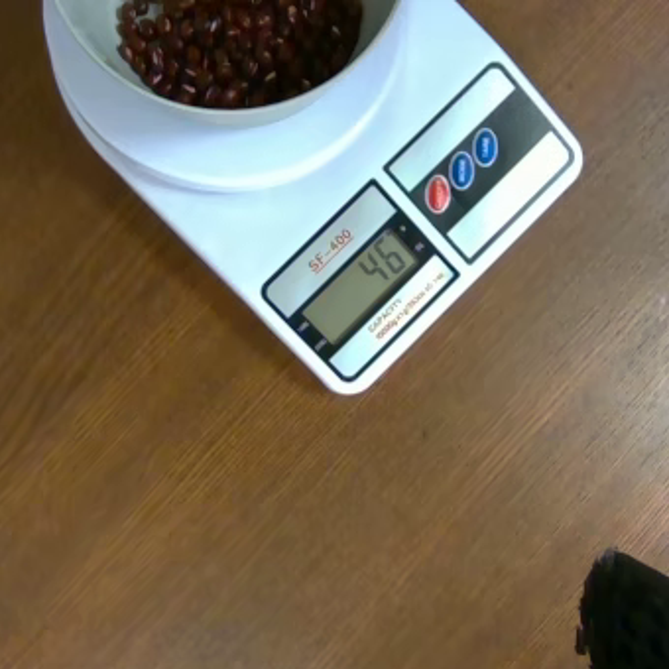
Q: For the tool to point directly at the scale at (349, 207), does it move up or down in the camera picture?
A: up
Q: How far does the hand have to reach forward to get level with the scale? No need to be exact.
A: 8 in
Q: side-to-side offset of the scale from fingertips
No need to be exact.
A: right: 1 in
